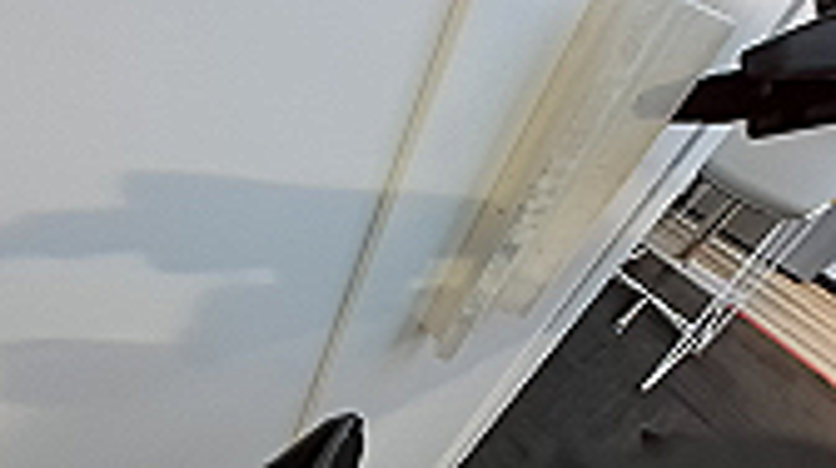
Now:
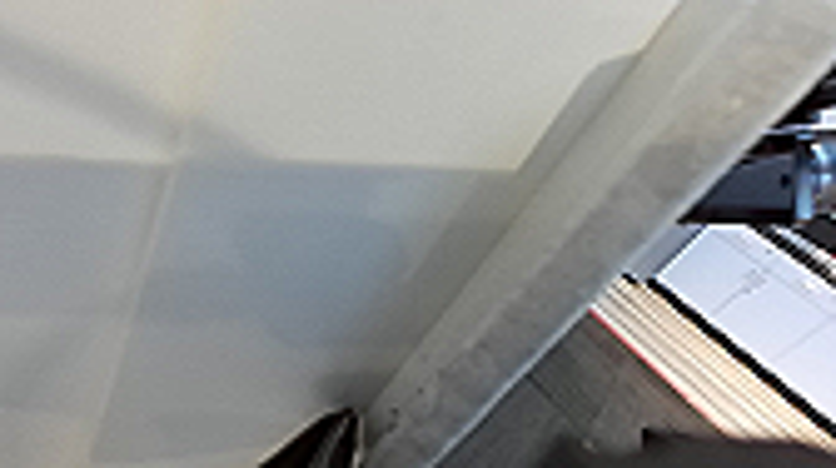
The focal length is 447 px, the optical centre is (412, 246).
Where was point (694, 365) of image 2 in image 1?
out of view
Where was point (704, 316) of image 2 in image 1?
out of view
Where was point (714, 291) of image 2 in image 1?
out of view
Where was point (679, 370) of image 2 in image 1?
out of view
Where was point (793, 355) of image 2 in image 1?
out of view
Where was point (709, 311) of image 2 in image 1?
out of view
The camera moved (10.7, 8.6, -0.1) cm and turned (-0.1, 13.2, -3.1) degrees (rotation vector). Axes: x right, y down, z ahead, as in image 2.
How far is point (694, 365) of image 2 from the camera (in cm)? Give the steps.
In image 1: out of view, so can't triangulate
Estimated depth ~ 256.3 cm
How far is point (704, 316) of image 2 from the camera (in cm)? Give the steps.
In image 1: out of view, so can't triangulate
Estimated depth ~ 305.8 cm
